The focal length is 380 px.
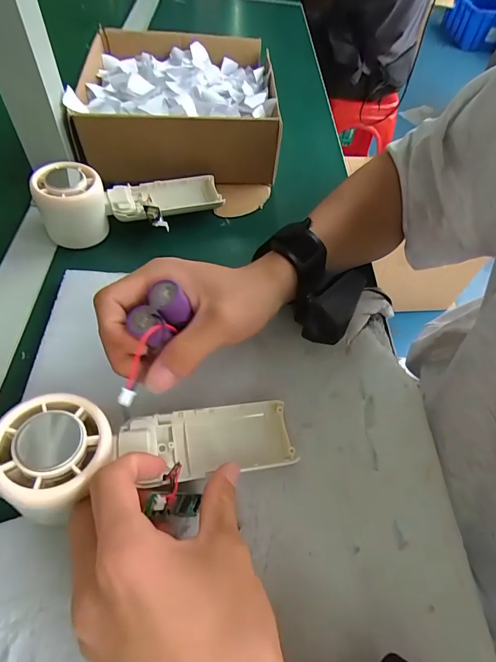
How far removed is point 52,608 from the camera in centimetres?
19.3

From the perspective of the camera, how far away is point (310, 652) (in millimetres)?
191

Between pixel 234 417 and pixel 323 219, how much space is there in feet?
0.554

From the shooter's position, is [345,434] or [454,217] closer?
[345,434]

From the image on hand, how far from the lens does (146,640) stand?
0.134m

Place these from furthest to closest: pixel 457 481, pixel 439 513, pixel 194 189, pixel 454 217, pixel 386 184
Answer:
1. pixel 194 189
2. pixel 386 184
3. pixel 454 217
4. pixel 457 481
5. pixel 439 513

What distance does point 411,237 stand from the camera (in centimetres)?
34.1

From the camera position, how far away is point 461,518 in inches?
10.25

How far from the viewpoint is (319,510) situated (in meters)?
0.232

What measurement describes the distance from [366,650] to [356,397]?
143 mm

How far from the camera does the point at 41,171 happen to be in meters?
0.313

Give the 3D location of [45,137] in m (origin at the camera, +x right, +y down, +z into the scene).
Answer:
(-0.177, -0.169, 0.329)

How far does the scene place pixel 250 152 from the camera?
15.31 inches

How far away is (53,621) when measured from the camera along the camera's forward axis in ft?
0.625

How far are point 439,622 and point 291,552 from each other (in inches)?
3.33

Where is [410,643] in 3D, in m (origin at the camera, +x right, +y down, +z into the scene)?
(0.086, 0.164, 0.198)

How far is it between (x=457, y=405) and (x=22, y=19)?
16.73 inches

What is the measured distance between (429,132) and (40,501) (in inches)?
13.82

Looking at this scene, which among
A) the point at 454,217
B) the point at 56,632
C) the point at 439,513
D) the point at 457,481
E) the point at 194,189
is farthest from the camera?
the point at 194,189

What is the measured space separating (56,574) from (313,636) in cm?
13.9

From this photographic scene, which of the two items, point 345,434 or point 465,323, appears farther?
point 465,323

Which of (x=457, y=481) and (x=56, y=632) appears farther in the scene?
(x=457, y=481)

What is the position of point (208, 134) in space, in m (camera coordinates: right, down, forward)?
(-0.038, -0.190, 0.365)
